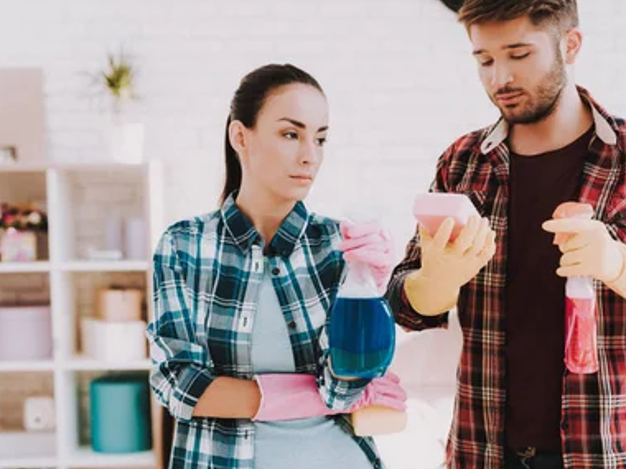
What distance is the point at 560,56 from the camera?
4.53 ft

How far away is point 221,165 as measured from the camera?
11.8 ft

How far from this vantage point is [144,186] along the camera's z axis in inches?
142

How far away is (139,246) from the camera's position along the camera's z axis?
3.37 m

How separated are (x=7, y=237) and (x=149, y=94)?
774mm

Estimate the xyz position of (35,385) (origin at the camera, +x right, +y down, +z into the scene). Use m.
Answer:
(-1.12, 0.62, 3.70)

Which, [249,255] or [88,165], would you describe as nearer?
[249,255]

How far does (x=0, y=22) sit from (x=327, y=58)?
129 centimetres

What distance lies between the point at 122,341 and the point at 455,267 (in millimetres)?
2263

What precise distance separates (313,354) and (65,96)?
8.39ft

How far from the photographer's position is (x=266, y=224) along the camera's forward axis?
148cm

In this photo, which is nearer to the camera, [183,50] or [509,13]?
[509,13]

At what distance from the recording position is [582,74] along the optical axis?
342 cm

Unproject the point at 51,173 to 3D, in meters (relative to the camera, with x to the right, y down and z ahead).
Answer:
(-0.95, -0.22, 3.32)

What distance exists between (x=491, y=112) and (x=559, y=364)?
2.25 m

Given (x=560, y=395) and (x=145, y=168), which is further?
(x=145, y=168)

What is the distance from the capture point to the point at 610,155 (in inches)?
54.2

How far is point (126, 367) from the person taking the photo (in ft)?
10.8

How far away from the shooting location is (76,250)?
3.68m

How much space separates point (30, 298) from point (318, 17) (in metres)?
1.62

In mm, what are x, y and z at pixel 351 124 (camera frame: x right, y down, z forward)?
(155, -438, 3535)
